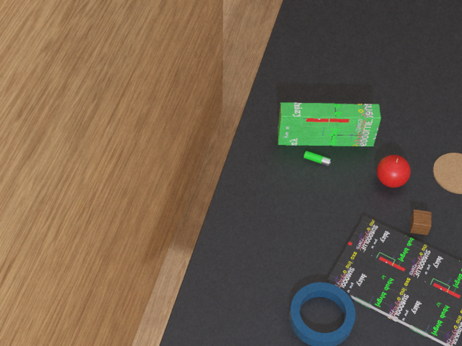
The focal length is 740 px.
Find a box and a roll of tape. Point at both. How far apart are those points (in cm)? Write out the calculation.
Box: at (328, 124), depth ≈ 138.3 cm
Roll of tape: at (331, 295), depth ≈ 123.0 cm
Difference in the image plane ≈ 29.6 cm
Depth difference = 138.3 − 123.0 = 15.3 cm
Total distance = √(difference in the image plane² + depth difference²) = √(29.6² + 15.3²) = 33.3 cm
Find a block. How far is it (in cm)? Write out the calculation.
Pixel: (420, 222)
Opposite edges: (419, 233), (421, 210)
Size in the image = √((421 − 419)² + (233 − 210)²) = 23 px
Physical size ≈ 4.1 cm
Depth = focal length × physical size / size in the image = 740 × 4.1 / 23 = 131.9 cm
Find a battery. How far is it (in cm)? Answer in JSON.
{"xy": [317, 158], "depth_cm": 140.2}
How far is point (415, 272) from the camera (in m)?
1.26
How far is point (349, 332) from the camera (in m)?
1.20
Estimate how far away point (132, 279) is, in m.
1.84
